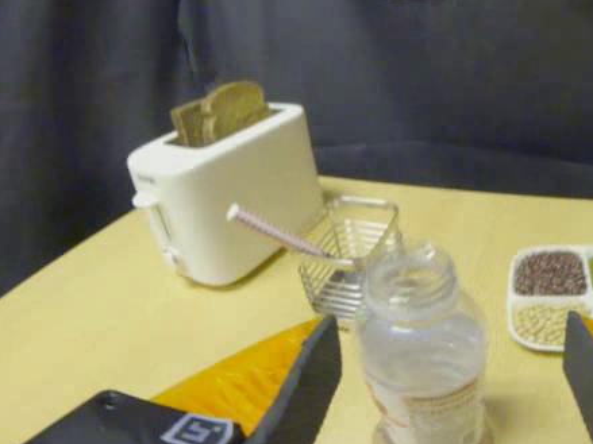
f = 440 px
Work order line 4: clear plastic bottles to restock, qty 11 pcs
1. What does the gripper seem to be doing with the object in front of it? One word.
Grasping
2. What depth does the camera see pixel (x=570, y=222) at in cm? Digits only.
43.7
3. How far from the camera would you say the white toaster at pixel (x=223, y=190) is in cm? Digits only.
46.3
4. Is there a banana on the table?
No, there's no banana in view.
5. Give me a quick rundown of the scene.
A pale wooden table holds a white toaster with bread slices in it, a small wire basket, a clear bottle and a white divided dish of beans or seeds. Dark gripper parts and some orange material show near the bottom and right edges, and a dark curtain hangs behind the table.
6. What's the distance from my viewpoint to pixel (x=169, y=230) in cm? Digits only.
48.6
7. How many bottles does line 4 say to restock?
Line 4 says to restock 11 pcs.
